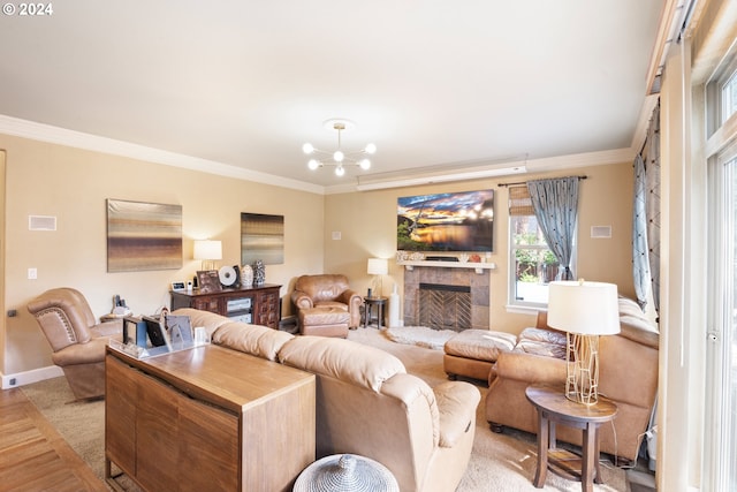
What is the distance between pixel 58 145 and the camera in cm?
366

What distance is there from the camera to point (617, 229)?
14.1 ft

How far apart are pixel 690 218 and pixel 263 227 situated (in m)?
5.35

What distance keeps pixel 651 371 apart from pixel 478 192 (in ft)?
11.4

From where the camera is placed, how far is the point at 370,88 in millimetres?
2668

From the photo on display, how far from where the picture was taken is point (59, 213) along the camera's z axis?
3.68 meters

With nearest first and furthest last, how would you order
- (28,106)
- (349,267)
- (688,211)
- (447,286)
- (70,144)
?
(688,211)
(28,106)
(70,144)
(447,286)
(349,267)

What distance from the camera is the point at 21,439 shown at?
2520 millimetres

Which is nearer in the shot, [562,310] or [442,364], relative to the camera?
[562,310]

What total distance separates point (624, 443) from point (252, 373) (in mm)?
2440

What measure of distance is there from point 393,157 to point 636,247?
3058 mm

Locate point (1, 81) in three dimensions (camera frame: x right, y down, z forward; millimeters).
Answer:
(-2829, -1270, 2582)

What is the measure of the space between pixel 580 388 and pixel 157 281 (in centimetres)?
480

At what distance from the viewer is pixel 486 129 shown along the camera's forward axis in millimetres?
3611

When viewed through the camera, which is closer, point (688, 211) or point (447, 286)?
point (688, 211)

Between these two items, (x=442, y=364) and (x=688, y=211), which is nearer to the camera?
(x=688, y=211)

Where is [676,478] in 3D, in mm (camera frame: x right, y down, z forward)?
(1601, 1209, 1740)

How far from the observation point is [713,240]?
5.57ft

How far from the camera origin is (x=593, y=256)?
4.45 m

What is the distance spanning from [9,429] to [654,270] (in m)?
5.11

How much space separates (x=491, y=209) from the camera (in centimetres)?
511

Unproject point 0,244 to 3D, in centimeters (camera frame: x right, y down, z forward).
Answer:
(-376, -1, 342)

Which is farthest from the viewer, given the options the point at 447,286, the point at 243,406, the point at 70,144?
the point at 447,286
